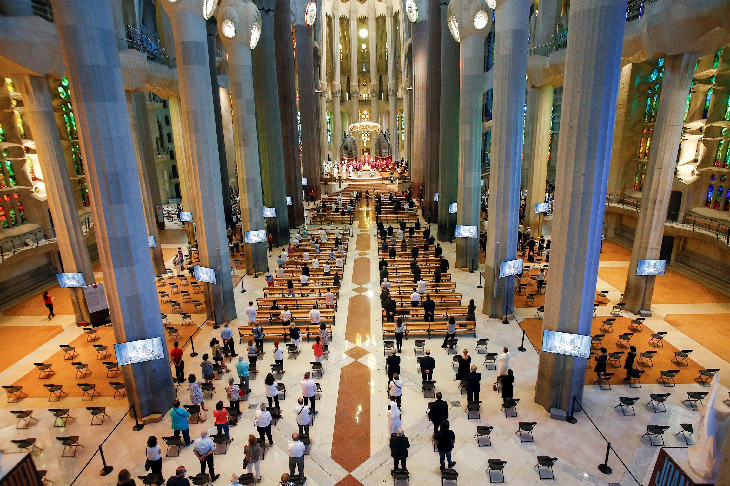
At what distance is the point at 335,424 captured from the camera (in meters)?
10.2

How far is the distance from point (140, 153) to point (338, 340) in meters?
16.9

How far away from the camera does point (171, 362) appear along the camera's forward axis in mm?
13297

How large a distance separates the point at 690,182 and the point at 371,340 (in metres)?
19.6

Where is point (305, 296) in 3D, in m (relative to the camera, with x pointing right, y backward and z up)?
(-2.65, -17.45, -2.42)

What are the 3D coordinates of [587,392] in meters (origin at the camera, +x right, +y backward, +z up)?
(6.40, -11.20, -4.31)

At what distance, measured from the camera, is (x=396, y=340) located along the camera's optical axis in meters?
13.8

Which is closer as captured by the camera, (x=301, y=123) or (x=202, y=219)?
(x=202, y=219)

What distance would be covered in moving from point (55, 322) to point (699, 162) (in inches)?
1277

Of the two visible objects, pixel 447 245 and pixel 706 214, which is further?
pixel 447 245

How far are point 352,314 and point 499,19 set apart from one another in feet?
41.7

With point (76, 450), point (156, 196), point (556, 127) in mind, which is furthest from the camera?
point (556, 127)

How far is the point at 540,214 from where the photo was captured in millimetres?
26531

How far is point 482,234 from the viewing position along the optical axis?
24.2 metres

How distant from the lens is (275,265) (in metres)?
23.5

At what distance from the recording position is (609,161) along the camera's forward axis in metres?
9.04

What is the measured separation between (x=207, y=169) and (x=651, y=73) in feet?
89.2

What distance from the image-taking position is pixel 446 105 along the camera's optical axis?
84.7ft

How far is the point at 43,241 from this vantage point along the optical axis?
68.3 feet

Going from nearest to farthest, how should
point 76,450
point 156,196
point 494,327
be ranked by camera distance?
1. point 76,450
2. point 494,327
3. point 156,196

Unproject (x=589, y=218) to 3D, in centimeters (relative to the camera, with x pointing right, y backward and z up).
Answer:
(535, -929, 59)

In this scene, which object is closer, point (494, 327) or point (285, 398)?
point (285, 398)

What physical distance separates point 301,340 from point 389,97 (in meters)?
56.2
